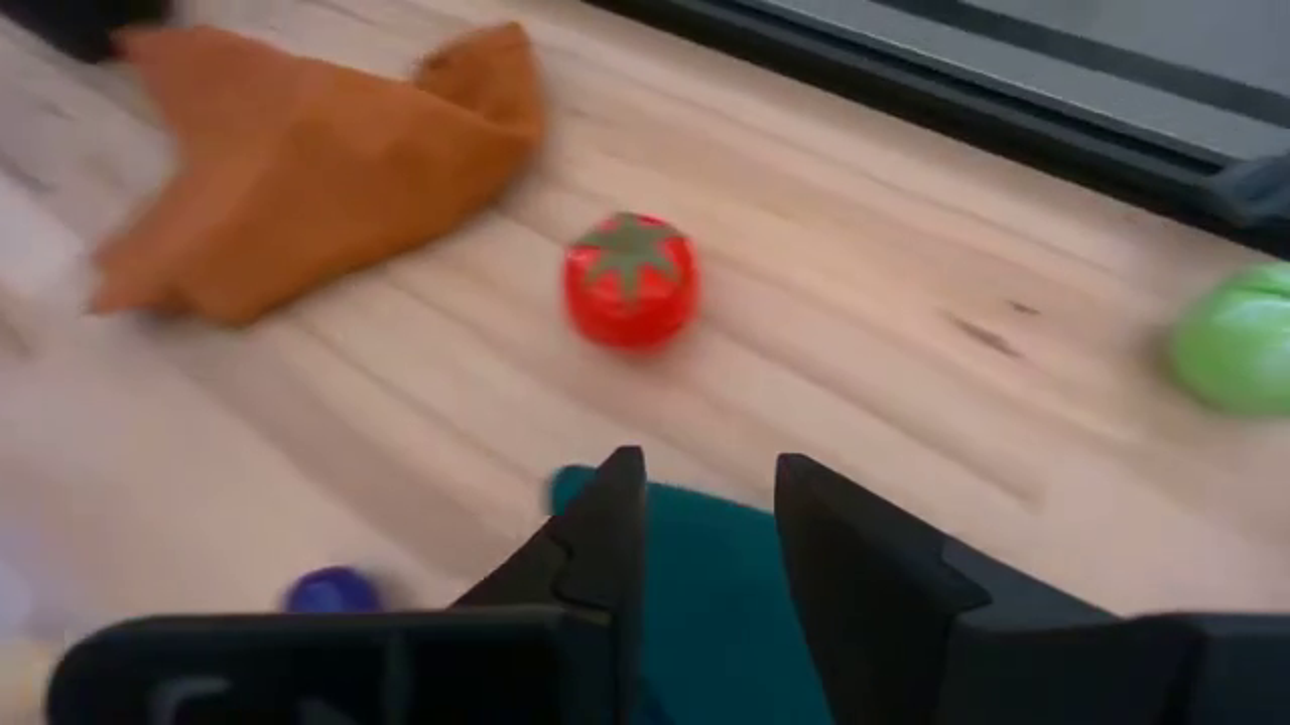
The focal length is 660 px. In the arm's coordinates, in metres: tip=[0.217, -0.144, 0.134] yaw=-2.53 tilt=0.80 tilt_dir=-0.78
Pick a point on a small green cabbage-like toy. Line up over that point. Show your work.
Small green cabbage-like toy: pixel (1230, 345)
Spot straight below the gripper: (736, 562)
Error right in the image ≈ 0.168 m
Error up in the image ≈ 0.068 m
Image right, in the arm's axes = (cos(yaw), sin(yaw)) = (cos(-2.53), sin(-2.53)) = (-0.819, -0.574)
Image up, in the arm's axes = (-sin(yaw), cos(yaw)) = (0.574, -0.819)
Move = error right × image right + error up × image up = 0.168 × (-0.819, -0.574) + 0.068 × (0.574, -0.819) = (-0.099, -0.152) m
New position = tip + move = (0.217, -0.144) + (-0.099, -0.152) = (0.118, -0.296) m
Length of the move = √((-0.099)² + (-0.152)²) = 0.181 m
Already lined up (within 0.02 m)? 0.181 ≥ 0.02, so no
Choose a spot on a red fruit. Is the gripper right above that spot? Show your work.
Red fruit: pixel (629, 262)
Spot straight below the gripper: (736, 562)
Error right in the image ≈ -0.032 m
Error up in the image ≈ 0.106 m
Image right, in the arm's axes = (cos(yaw), sin(yaw)) = (cos(-2.53), sin(-2.53)) = (-0.819, -0.574)
Image up, in the arm's axes = (-sin(yaw), cos(yaw)) = (0.574, -0.819)
Move = error right × image right + error up × image up = -0.032 × (-0.819, -0.574) + 0.106 × (0.574, -0.819) = (0.087, -0.068) m
New position = tip + move = (0.217, -0.144) + (0.087, -0.068) = (0.304, -0.212) m
Length of the move = √(0.087² + (-0.068)²) = 0.110 m
Lined up (within 0.02 m)? 0.110 ≥ 0.02, so no
